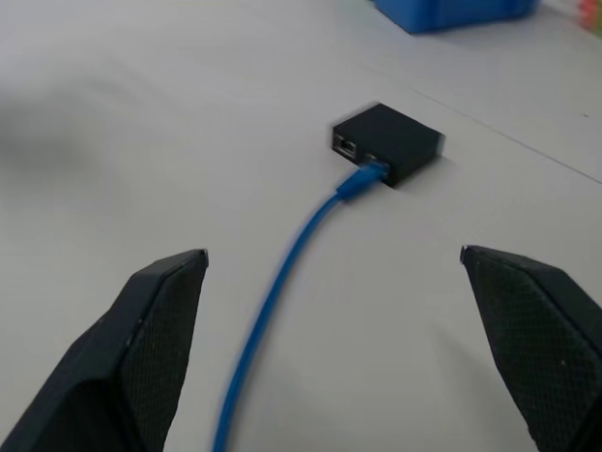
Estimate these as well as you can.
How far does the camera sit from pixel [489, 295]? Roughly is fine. Around 0.09m.
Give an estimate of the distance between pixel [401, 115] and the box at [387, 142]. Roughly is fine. approx 0.03m
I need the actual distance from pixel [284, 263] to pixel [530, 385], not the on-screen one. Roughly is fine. I get 0.13m.
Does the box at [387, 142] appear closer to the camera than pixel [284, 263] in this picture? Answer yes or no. no
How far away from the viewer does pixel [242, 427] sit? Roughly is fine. 0.14m, roughly.
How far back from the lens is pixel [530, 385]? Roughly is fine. Roughly 0.07m.
